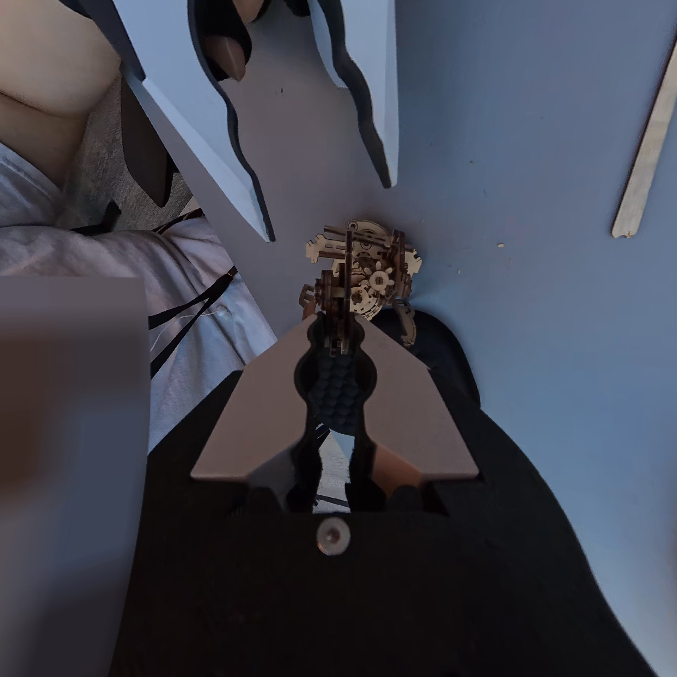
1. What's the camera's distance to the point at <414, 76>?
The point at <414, 76> sits about 148 mm away.
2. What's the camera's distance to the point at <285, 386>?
The point at <285, 386> sits about 88 mm away.
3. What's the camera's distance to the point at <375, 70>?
The point at <375, 70> sits about 102 mm away.
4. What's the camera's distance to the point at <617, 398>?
The point at <617, 398> sits about 171 mm away.
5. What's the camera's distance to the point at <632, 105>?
The point at <632, 105> sits about 116 mm away.
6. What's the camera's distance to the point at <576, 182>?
The point at <576, 182> sits about 135 mm away.
